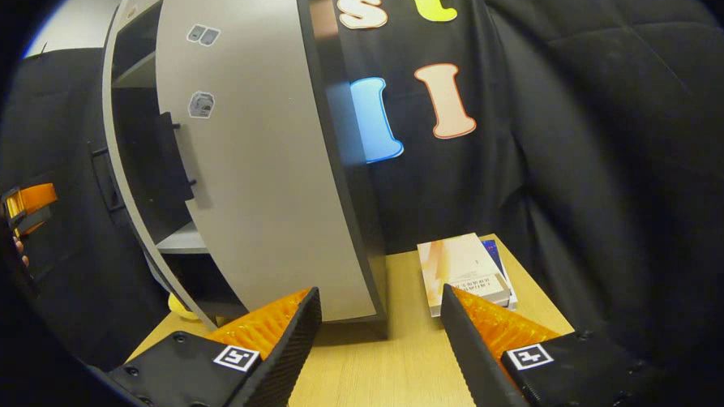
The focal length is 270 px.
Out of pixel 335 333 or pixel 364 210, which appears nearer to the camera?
pixel 364 210

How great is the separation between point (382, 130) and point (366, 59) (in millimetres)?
297

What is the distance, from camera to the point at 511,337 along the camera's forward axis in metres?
0.08

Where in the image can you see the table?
[379,387]

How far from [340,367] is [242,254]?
33.9 centimetres

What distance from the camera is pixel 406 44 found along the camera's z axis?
753 millimetres

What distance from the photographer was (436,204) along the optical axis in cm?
87.9

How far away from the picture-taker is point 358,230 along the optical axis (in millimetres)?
379

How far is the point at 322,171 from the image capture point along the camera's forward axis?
1.129ft

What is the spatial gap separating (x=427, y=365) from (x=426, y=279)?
8.93 inches

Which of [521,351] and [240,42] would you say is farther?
[240,42]

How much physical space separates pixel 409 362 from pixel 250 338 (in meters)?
0.48

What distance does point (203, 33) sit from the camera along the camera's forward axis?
251 mm

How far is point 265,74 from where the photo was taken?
0.29 meters

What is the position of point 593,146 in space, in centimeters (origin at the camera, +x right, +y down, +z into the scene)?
(61.4, -15.7, 47.0)

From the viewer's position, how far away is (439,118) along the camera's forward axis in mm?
813

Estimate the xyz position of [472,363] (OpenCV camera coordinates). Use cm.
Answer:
(4.3, 7.6, 8.1)

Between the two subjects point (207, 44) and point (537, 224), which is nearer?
point (207, 44)
